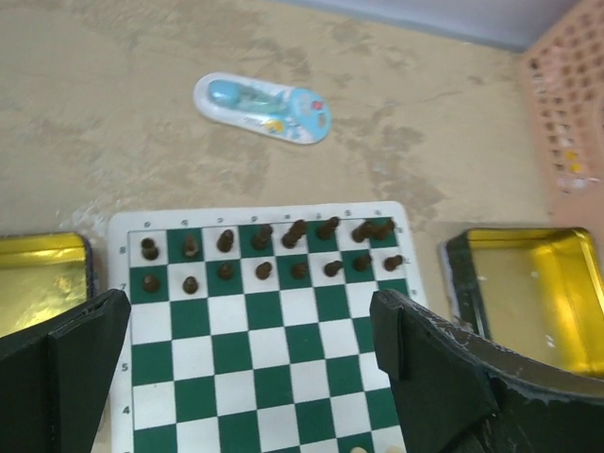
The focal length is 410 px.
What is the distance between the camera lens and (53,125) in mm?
412

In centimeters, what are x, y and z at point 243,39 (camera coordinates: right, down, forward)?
(-7.7, -24.2, 52.0)

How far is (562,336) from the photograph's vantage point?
496mm

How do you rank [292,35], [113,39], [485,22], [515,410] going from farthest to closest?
[485,22] → [292,35] → [113,39] → [515,410]

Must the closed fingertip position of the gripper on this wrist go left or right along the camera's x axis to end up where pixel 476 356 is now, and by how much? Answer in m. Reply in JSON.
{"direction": "right", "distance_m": 0.055}

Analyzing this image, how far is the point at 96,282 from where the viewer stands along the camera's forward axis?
0.363 metres

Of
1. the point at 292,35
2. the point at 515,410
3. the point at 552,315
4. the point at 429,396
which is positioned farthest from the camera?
the point at 292,35

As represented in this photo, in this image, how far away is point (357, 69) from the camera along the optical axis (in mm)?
555

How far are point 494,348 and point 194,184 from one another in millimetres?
383

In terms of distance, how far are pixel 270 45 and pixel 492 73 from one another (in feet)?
1.114

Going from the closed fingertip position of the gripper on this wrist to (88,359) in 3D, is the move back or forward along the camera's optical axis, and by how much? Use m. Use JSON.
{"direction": "back", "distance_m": 0.038}

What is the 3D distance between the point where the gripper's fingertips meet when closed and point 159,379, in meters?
0.267

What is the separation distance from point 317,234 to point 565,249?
31.3 centimetres

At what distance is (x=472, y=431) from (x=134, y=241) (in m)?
0.374

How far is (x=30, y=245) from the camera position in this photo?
338 mm

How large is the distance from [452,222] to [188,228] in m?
0.319

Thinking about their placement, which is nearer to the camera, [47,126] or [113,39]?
[47,126]

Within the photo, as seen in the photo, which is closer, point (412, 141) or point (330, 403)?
point (330, 403)

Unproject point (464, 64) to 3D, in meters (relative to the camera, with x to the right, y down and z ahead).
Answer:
(0.239, -0.239, 0.614)

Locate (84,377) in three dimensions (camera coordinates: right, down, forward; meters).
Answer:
(-0.061, 0.042, 0.108)

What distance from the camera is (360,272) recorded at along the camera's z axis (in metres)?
0.453

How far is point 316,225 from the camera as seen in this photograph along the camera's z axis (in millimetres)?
458

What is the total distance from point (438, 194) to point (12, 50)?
524mm

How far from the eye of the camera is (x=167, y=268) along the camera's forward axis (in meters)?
0.395

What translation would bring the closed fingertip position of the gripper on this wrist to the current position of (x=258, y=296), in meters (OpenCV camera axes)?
(-0.028, 0.045, 0.265)

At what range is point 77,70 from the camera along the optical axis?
44.1 cm
